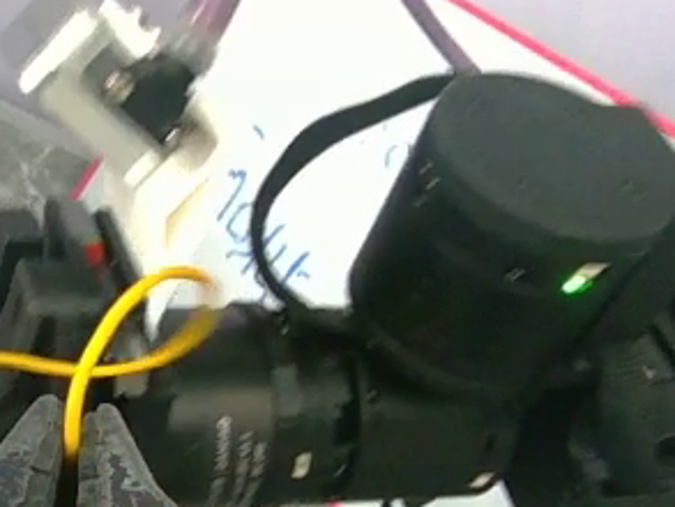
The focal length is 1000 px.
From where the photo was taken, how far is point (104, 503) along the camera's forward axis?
3.80 inches

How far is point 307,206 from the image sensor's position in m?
0.67

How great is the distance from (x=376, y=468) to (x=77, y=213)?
0.342 ft

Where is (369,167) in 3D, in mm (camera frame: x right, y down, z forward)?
(17, -55, 660)

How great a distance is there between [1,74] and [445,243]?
77.3cm

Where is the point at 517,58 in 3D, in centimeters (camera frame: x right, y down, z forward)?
(10.2, -11.6, 63.7)

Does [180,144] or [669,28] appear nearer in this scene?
[180,144]

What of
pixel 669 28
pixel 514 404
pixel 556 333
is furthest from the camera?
pixel 669 28

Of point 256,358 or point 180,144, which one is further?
point 256,358

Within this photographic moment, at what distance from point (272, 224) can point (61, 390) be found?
45.9 centimetres

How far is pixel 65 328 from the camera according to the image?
0.22 m

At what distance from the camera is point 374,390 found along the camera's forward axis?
0.26 metres

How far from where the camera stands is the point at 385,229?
0.25m

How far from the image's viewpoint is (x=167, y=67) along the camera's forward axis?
0.21 meters

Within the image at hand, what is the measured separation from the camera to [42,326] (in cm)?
21.6

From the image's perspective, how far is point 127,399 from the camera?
0.23 meters

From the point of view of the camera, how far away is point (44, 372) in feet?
0.71

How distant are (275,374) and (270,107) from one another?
45.9cm

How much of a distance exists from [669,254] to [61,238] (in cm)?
14.3

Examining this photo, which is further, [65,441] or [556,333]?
[556,333]

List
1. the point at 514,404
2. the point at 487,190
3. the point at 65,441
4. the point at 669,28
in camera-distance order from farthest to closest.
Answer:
1. the point at 669,28
2. the point at 514,404
3. the point at 487,190
4. the point at 65,441

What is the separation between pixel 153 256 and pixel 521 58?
0.45m

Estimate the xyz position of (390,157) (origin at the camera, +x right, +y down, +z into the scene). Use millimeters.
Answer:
(30, -60, 656)
